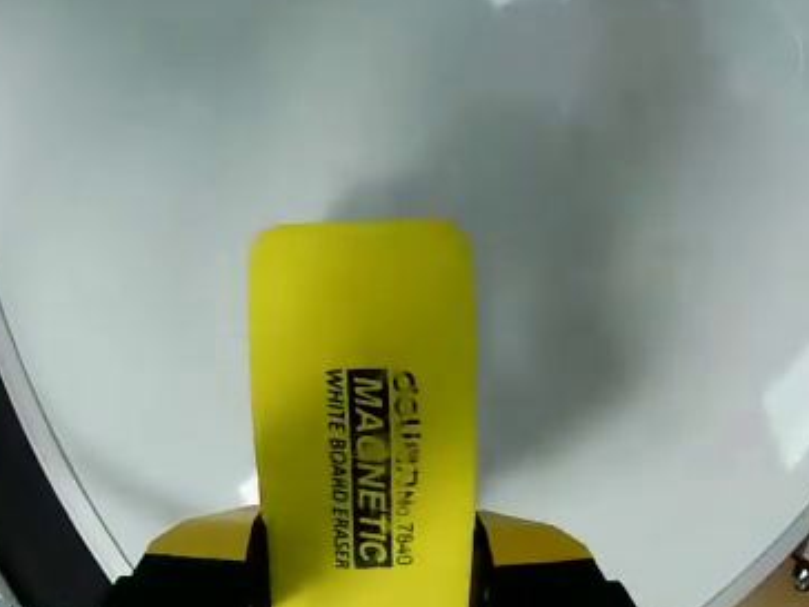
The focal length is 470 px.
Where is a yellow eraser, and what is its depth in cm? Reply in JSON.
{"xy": [361, 307], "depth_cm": 8.6}
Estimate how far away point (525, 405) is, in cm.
14.6
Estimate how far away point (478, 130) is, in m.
0.15
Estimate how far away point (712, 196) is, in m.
0.14
